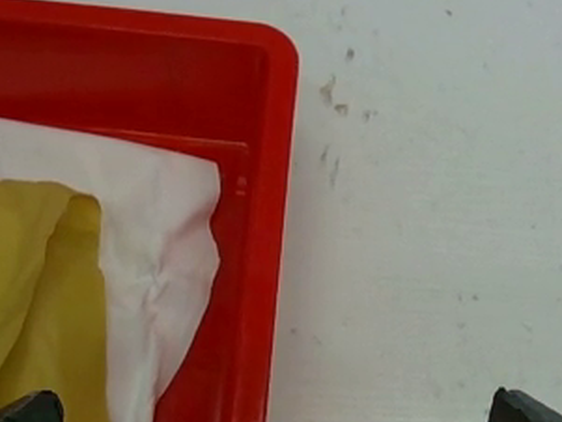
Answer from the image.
camera range to the point at <508, 208> (millimeters) = 389
camera depth of the point at <288, 366> (millimeters) = 346
the point at <170, 228> depth (millimeters) = 356
Distance (the point at <172, 30>, the point at <508, 208>) (millimeters) = 196
dist the point at <460, 142> to the point at <288, 366> (millimeters) = 161
the point at <83, 193>–the point at <221, 421> distance (millimeters) = 122
